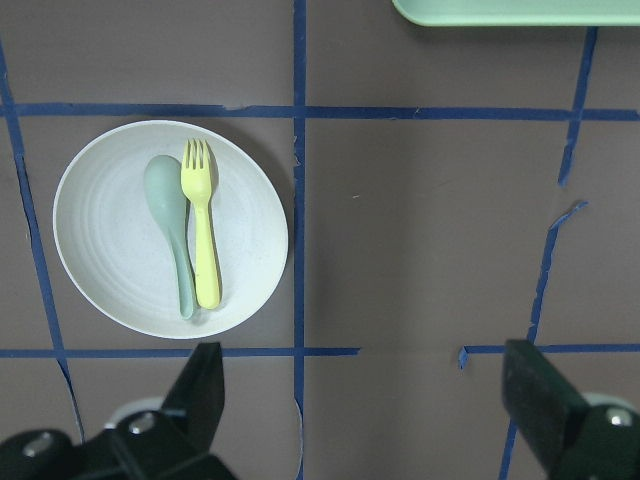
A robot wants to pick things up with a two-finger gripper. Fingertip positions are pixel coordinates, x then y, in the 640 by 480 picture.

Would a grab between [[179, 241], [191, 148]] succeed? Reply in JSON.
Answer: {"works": false, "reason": "too_narrow"}

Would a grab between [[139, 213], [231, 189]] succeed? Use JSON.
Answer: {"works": true}

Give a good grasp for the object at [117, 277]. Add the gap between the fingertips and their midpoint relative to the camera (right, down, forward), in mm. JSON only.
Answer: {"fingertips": [[157, 244], [222, 213]], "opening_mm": 68, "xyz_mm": [-125, -9, 424]}

